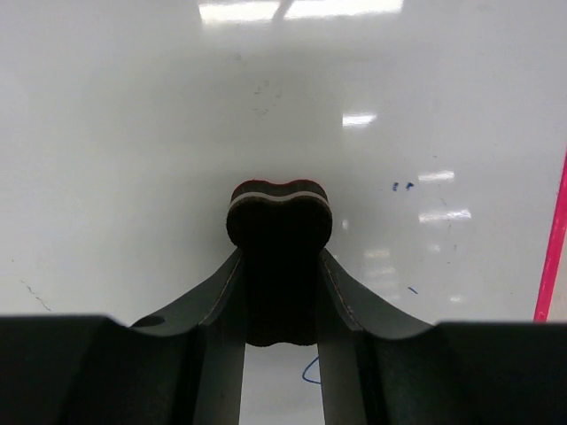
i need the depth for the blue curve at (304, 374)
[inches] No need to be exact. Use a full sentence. Looking through the camera, the blue curve at (304, 374) is about 8 inches away.
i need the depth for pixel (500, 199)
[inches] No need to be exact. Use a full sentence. Looking through the camera, pixel (500, 199) is about 6 inches away.
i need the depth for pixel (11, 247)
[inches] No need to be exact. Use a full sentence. Looking through the camera, pixel (11, 247) is about 7 inches away.
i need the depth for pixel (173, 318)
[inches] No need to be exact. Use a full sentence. Looking through the camera, pixel (173, 318) is about 3 inches away.
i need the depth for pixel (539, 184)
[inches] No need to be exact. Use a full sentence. Looking through the camera, pixel (539, 184) is about 6 inches away.
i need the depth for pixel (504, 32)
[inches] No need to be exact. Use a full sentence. Looking through the camera, pixel (504, 32) is about 5 inches away.
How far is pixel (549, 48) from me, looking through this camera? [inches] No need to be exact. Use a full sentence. The depth of pixel (549, 48) is 5 inches.
